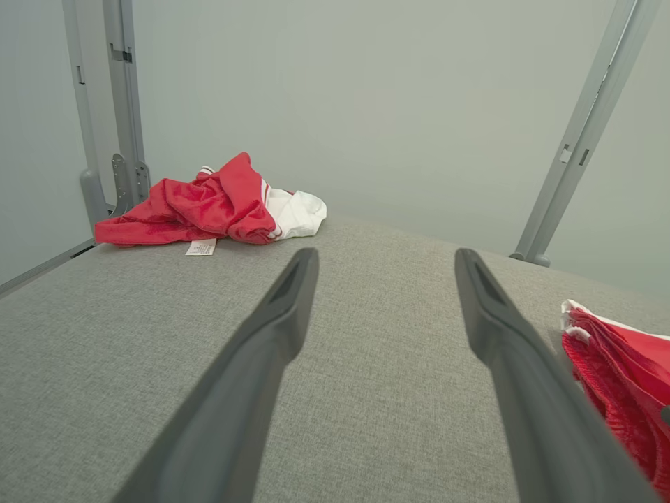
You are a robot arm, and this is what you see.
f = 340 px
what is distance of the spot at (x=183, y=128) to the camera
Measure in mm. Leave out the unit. 764
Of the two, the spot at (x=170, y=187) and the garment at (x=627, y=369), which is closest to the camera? garment at (x=627, y=369)
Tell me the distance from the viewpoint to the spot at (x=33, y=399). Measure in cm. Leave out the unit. 21.6
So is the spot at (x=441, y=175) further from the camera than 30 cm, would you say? yes
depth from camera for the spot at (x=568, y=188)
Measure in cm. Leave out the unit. 63.8
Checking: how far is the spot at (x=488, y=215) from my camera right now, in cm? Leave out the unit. 69.7
